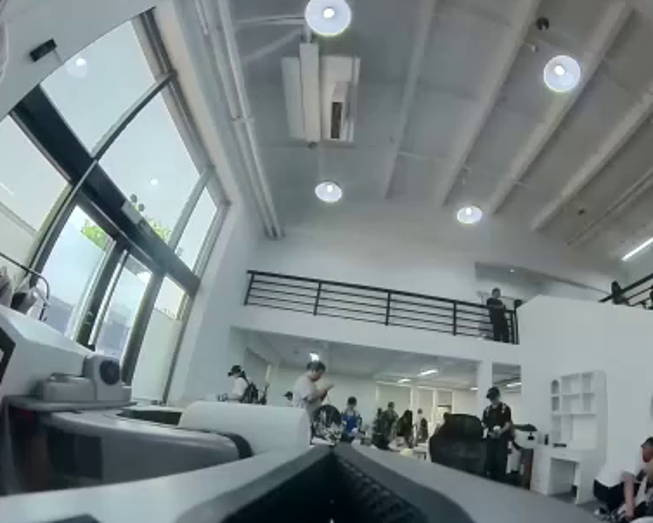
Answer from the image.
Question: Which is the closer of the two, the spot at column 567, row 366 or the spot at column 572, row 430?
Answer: the spot at column 572, row 430

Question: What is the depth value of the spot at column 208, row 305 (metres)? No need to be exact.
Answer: 4.1m

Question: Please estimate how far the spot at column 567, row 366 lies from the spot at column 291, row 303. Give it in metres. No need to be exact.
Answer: 5.1m

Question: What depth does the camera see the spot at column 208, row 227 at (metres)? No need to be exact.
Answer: 4.5m

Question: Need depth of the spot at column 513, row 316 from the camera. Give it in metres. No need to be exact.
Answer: 4.8m

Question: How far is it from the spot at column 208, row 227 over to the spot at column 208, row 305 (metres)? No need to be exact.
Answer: 1.4m

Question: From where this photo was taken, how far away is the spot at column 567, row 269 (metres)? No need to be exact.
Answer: 5.2m

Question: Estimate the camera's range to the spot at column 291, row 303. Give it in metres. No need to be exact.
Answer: 5.2m

